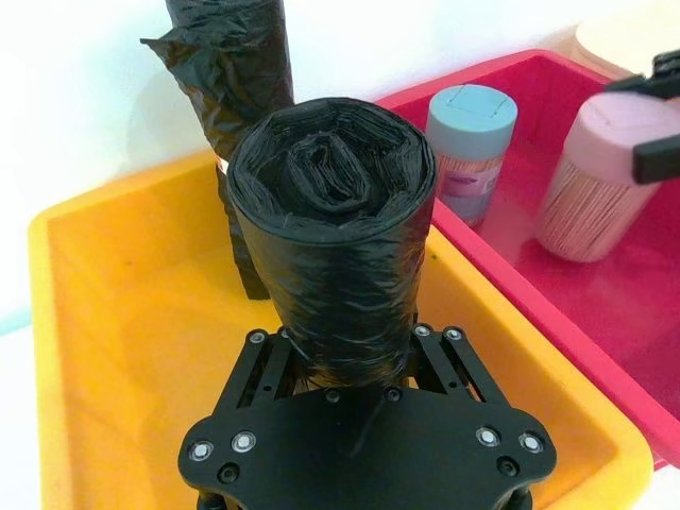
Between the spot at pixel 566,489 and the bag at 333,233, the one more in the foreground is the bag at 333,233.
